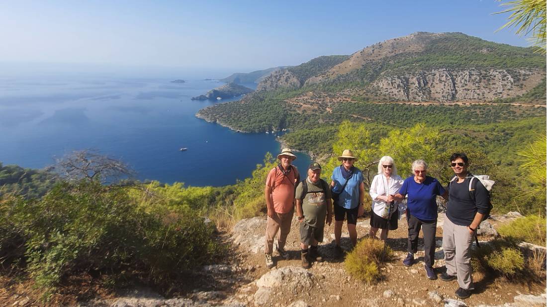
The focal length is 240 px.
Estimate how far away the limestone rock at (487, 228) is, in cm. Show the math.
Edges: (477, 231), (496, 231)
Physical span ≈ 35.3 cm
Span in the image = 496 - 477 = 19 px
Distance from the camera = focal length * physical span / span in the image = 240 * 35.3 / 19 = 445.9 cm
